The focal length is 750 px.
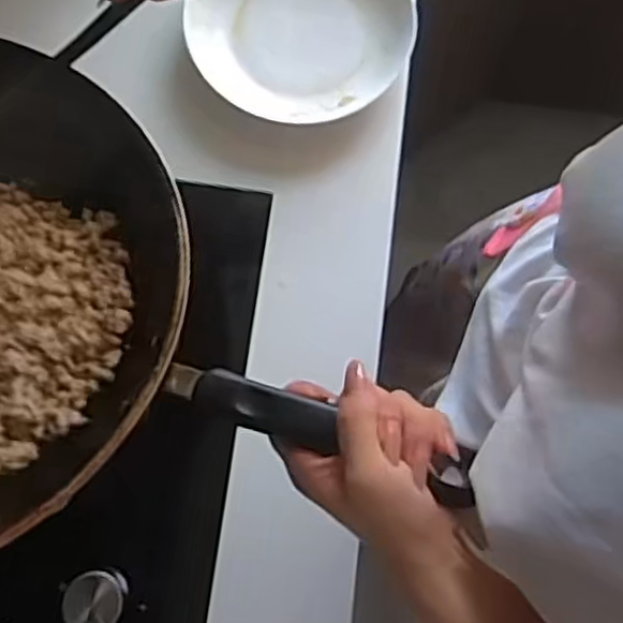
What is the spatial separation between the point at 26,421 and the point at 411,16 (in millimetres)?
429

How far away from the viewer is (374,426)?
400mm

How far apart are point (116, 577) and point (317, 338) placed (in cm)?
21.8

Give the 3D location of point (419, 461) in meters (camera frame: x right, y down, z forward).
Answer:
(0.056, 0.075, 0.400)

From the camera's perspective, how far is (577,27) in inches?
48.15

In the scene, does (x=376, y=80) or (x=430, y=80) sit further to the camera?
(x=430, y=80)

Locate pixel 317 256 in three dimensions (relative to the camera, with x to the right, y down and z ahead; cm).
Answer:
(0.6, -4.7, 61.8)

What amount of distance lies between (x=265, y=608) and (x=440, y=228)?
2.695 ft

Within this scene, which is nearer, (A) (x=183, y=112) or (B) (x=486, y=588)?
(B) (x=486, y=588)

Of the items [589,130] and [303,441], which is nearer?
[303,441]

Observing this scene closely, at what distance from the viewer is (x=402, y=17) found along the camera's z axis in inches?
25.08

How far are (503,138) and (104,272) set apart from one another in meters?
1.08

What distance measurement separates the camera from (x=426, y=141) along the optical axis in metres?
1.43

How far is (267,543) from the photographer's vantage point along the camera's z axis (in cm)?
101.2

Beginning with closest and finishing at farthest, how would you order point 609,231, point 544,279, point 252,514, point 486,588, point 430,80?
point 609,231 < point 486,588 < point 544,279 < point 252,514 < point 430,80

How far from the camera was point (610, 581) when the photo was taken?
0.983 ft

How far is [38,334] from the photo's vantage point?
48.5 centimetres

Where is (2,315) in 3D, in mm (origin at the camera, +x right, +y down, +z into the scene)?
(-196, 0, 493)

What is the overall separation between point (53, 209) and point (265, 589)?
61.8 centimetres

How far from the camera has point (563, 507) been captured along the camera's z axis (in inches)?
12.85

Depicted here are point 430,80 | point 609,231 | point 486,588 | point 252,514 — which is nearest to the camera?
point 609,231

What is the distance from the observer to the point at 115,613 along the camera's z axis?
0.53 metres

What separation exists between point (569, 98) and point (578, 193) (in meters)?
1.07
